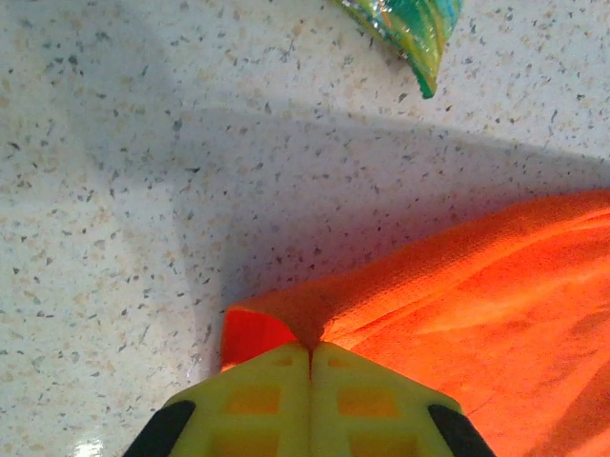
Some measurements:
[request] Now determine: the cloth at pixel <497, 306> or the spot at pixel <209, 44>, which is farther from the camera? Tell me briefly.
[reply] The cloth at pixel <497, 306>, by depth.
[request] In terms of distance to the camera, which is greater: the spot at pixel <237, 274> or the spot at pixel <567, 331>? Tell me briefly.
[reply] The spot at pixel <567, 331> is farther.
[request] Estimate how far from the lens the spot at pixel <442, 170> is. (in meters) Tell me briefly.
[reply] It's about 0.168 meters away.
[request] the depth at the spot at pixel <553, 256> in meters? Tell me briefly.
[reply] I'd say 0.187 meters.
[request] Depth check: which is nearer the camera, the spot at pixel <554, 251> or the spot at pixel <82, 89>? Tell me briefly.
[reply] The spot at pixel <82, 89> is nearer.
